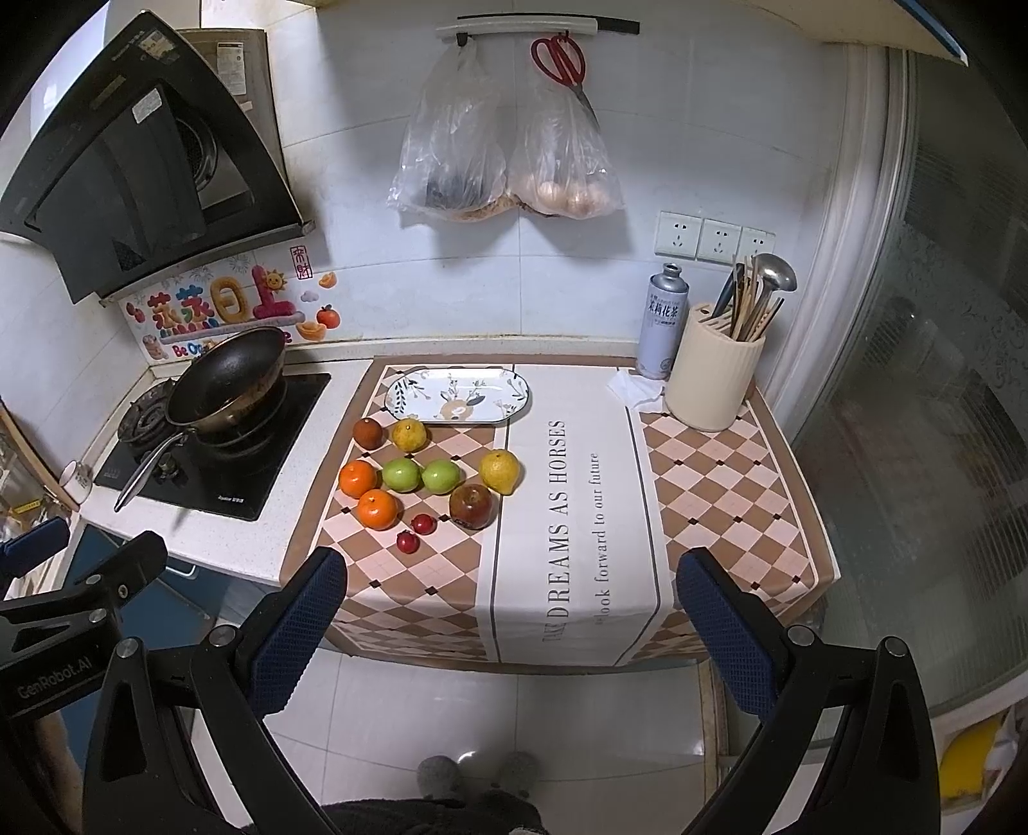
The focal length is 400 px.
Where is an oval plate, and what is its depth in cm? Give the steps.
Location: (434, 395)
Opposite edges: (385, 395), (527, 395)
Size in the image = 527 - 385 = 142 px
Actual size ≈ 28.1 cm
Distance from the camera = focal length × actual size / size in the image = 400 × 28.1 / 142 = 79.2 cm
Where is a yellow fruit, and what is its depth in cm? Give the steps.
Location: (501, 467)
Opposite edges: (481, 461), (518, 479)
Size in the image = √((518 - 481)² + (479 - 461)²) = 41 px
Actual size ≈ 6.2 cm
Distance from the camera = focal length × actual size / size in the image = 400 × 6.2 / 41 = 60.5 cm
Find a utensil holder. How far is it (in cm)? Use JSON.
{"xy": [712, 372], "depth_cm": 62.0}
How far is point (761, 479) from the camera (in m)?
0.623
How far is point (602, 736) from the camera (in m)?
0.928
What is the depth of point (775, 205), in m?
0.572
